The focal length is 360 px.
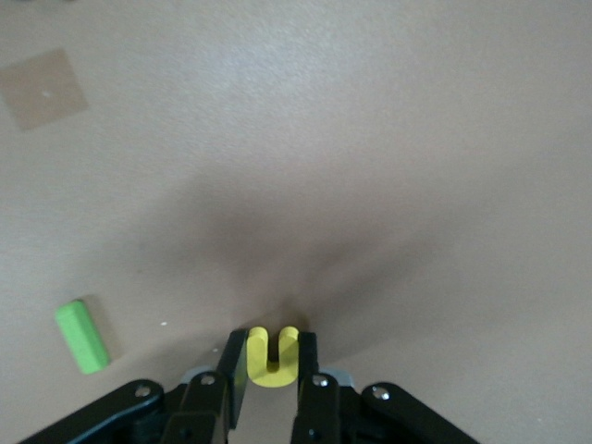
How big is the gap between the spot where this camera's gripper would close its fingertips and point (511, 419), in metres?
0.116

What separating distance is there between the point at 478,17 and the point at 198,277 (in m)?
0.153

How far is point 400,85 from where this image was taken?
140mm

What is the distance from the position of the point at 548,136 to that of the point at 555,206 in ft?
0.097

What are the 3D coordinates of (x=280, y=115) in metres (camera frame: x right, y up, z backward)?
(-0.007, 0.043, -0.141)

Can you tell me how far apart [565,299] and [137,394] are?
0.175 meters

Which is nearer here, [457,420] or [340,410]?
[340,410]

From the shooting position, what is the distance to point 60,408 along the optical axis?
162mm

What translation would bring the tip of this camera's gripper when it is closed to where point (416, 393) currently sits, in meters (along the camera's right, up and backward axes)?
(0.065, -0.019, 0.000)

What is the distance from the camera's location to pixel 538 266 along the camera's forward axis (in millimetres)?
154

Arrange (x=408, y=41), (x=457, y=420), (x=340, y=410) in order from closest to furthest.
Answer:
(x=340, y=410)
(x=408, y=41)
(x=457, y=420)

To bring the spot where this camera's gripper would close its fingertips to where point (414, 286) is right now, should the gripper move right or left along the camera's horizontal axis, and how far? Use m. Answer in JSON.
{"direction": "right", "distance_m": 0.061}

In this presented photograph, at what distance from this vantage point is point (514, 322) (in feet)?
0.521

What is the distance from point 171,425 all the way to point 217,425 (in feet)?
0.039

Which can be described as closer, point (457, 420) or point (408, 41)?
point (408, 41)

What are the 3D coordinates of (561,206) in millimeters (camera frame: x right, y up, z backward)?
(111, 7, -150)

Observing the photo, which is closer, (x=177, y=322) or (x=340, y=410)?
(x=340, y=410)

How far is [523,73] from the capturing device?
0.140 meters

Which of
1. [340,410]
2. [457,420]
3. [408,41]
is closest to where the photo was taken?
[340,410]

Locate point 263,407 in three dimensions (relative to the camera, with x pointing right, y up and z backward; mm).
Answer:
(-16, -85, -164)

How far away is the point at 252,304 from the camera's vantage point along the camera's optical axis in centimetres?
15.5

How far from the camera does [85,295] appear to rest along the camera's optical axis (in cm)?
15.3

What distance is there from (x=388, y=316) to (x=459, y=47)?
114 mm

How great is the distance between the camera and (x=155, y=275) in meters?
0.152

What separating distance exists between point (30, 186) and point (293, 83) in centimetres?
11.5

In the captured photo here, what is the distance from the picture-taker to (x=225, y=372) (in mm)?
126

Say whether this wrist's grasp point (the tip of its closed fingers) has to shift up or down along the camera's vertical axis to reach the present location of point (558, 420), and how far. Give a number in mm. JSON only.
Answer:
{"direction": "down", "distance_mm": 33}
